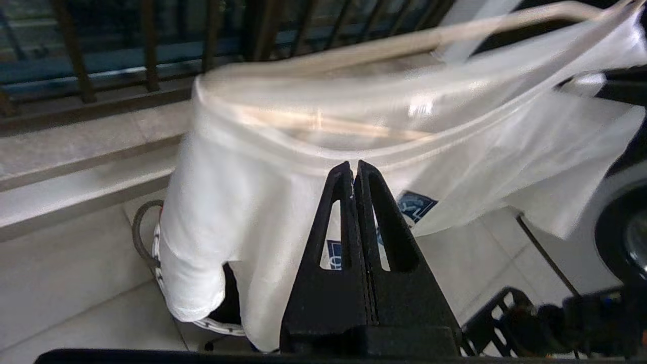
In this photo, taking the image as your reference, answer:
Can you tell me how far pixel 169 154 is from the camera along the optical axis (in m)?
0.92

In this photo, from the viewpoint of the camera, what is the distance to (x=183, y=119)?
840 millimetres

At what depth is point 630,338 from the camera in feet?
1.53

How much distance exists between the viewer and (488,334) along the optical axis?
61.7 cm

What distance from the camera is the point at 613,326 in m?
0.49

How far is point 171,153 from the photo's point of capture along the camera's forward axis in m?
0.92

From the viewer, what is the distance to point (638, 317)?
0.46m

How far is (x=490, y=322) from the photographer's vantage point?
62.3cm

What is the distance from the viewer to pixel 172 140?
0.83m
